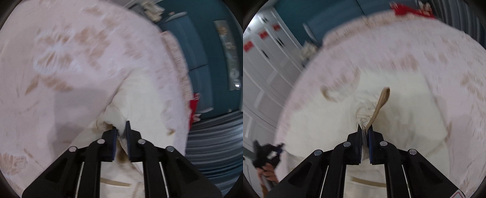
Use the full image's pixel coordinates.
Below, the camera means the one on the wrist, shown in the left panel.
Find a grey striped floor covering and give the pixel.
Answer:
(213, 144)

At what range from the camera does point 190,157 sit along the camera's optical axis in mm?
1143

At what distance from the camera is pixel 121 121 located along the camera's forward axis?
0.409 feet

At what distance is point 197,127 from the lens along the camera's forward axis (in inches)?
64.51

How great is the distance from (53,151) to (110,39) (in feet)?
0.971

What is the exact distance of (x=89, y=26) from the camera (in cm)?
18.0

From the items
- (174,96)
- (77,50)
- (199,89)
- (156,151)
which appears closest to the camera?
(156,151)

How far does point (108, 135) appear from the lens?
0.094 metres

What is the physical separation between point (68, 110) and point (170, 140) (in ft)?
1.627

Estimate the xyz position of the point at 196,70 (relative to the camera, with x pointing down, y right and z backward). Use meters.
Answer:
(-0.480, 1.297, -1.172)

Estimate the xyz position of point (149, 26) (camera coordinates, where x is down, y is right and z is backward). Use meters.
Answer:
(-0.670, 0.259, -0.643)

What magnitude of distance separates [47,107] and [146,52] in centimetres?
44.2

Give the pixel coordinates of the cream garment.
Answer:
(145, 97)

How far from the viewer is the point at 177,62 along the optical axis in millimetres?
998

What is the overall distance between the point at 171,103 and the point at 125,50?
463mm

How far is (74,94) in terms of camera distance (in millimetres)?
145

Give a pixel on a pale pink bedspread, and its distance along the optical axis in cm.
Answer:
(60, 60), 12.9 cm

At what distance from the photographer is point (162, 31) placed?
1074mm

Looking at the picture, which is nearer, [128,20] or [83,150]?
[83,150]

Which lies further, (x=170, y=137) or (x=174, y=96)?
(x=174, y=96)
